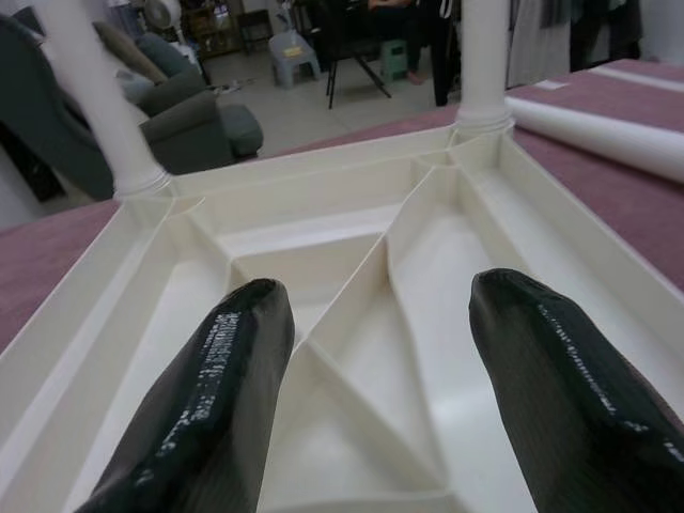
The z-distance from the camera to point x=103, y=238 is 13.1in.
Between point x=243, y=295 and point x=475, y=84, the one more in the foreground is point x=243, y=295.
Point x=475, y=84 and point x=103, y=238 are 13.0in apart.
Of point x=157, y=289 and point x=502, y=295, nearest the camera position is point x=502, y=295.
